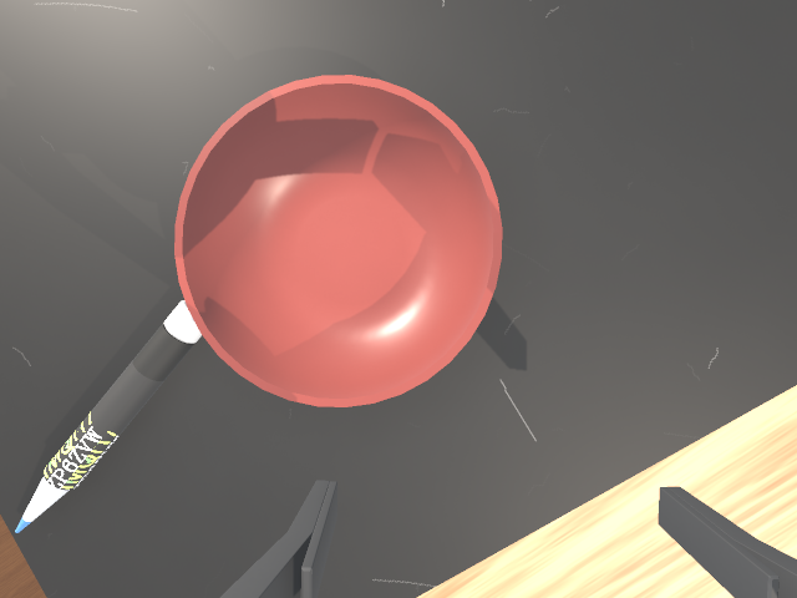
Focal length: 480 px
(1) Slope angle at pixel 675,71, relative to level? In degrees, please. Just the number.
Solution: 0
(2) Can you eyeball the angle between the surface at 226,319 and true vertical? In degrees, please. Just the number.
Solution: 24
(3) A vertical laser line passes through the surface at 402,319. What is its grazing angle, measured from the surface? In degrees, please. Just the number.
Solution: 58
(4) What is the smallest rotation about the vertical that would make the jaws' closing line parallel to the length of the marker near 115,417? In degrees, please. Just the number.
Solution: 51
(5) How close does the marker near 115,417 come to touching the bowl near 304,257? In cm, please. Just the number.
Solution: 1.5
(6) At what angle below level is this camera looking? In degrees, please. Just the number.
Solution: 86
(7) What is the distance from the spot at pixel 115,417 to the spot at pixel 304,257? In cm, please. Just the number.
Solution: 10.2
